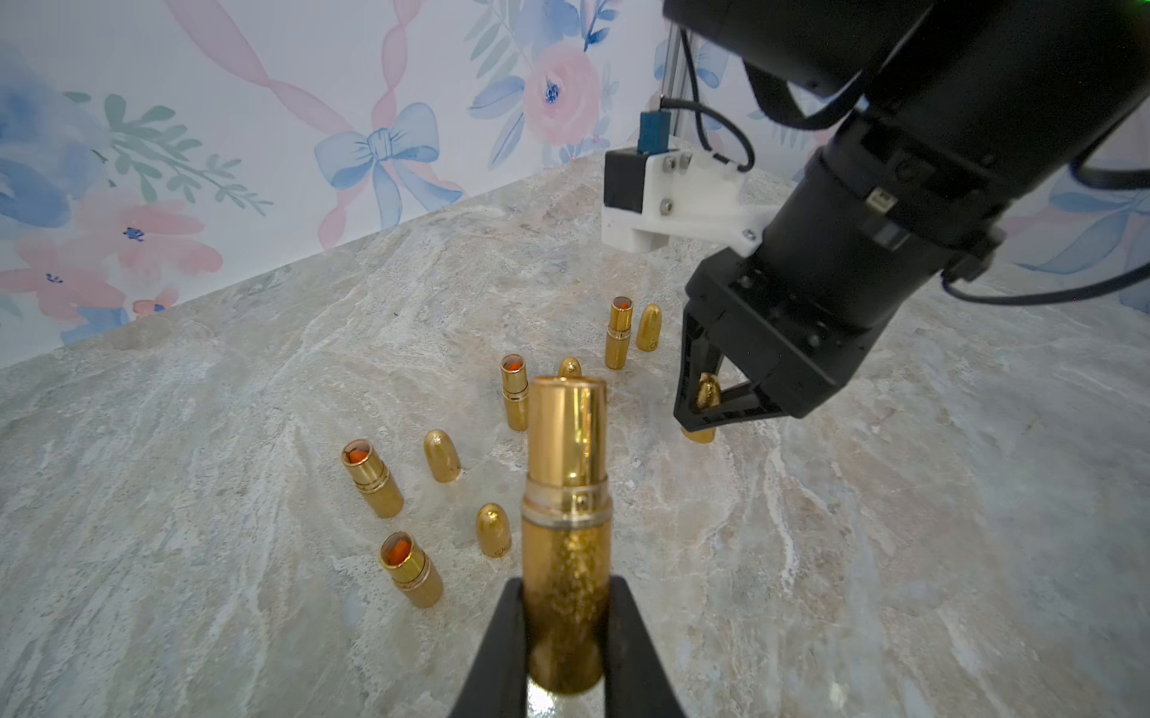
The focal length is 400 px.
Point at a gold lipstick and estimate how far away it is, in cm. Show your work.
Location: (565, 497)
Endpoints: (523, 535), (610, 535)
Size in the image = 610 - 523 = 87 px
Physical size ≈ 1.7 cm
Distance from the camera = focal length × physical size / size in the image = 400 × 1.7 / 87 = 7.8 cm
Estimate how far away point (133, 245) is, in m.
0.37
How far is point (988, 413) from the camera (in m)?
0.32
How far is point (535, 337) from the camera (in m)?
0.37
